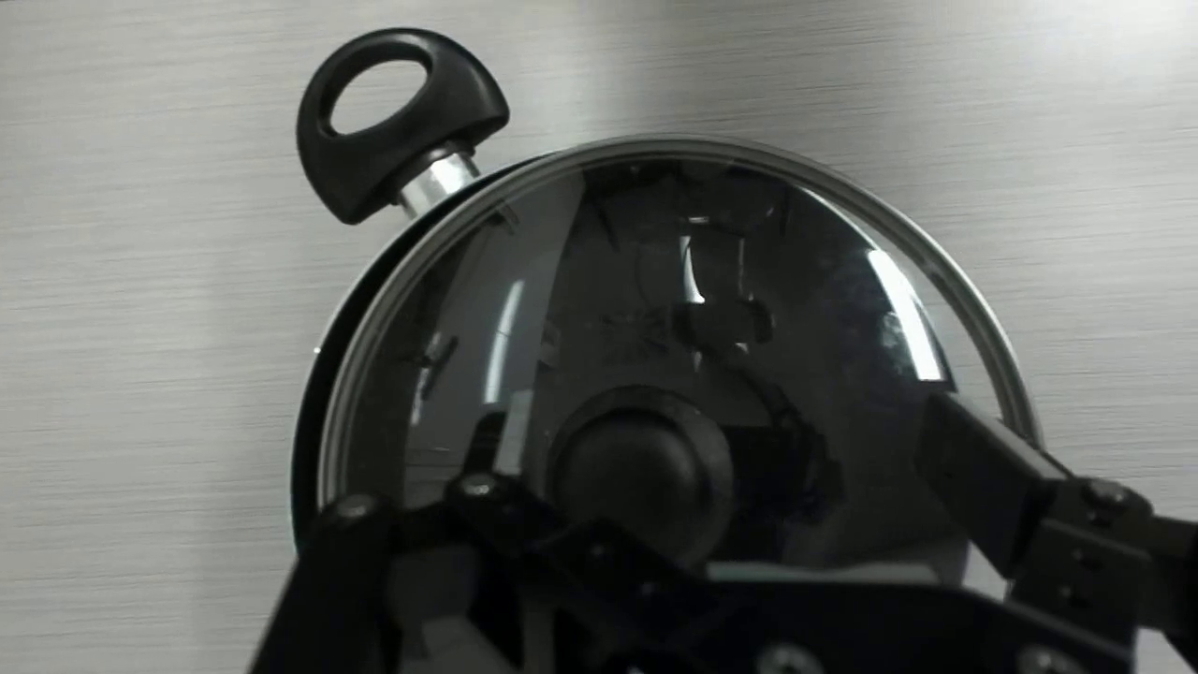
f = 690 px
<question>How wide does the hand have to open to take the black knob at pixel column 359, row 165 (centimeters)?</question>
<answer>Roughly 7.9 cm</answer>
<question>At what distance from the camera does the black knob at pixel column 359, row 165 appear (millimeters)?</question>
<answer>Roughly 267 mm</answer>
